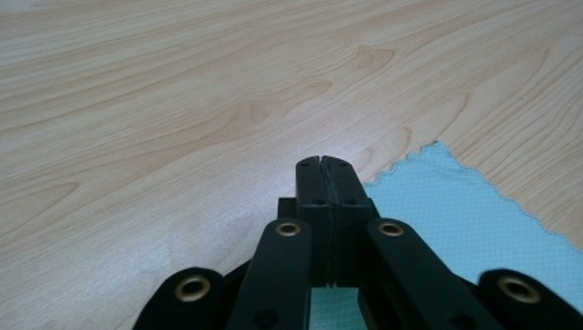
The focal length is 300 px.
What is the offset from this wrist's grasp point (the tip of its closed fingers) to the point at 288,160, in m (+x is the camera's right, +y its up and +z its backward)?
(-0.012, 0.010, -0.060)

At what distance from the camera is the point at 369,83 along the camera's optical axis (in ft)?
0.701

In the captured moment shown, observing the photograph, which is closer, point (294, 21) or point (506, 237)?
point (506, 237)

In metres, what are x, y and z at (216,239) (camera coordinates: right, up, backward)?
(-0.037, -0.037, -0.146)

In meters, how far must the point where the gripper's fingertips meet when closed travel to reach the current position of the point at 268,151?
0.068

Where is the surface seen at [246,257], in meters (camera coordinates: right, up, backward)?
(-0.022, -0.044, -0.144)

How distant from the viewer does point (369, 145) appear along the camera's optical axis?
0.186m

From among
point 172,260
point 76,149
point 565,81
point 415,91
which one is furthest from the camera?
point 565,81

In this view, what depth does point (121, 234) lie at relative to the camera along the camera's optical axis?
14.3 cm

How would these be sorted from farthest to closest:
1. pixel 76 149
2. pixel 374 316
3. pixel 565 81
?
pixel 565 81 → pixel 76 149 → pixel 374 316

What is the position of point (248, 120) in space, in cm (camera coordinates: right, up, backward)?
(-2.7, 2.8, -18.6)

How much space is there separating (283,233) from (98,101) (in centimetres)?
16.8

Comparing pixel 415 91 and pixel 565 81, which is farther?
pixel 565 81

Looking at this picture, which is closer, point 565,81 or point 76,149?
point 76,149

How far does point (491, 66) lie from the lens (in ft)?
0.785

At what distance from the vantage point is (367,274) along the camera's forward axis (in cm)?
7.4

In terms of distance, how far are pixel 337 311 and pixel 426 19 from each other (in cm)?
25.8

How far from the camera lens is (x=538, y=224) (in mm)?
169

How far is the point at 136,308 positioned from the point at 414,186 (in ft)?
0.506

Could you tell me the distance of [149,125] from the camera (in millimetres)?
176

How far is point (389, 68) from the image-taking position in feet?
0.737

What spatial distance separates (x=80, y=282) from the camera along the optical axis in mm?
130

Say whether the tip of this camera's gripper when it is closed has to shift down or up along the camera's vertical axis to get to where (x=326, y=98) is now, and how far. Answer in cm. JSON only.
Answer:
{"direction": "up", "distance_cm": 5.3}

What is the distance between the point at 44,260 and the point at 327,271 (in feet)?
0.432

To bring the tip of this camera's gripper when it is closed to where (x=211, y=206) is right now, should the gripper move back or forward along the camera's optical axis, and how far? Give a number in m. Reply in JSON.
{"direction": "forward", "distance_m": 0.041}

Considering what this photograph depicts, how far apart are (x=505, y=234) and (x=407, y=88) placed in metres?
0.112

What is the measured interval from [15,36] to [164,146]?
0.138m
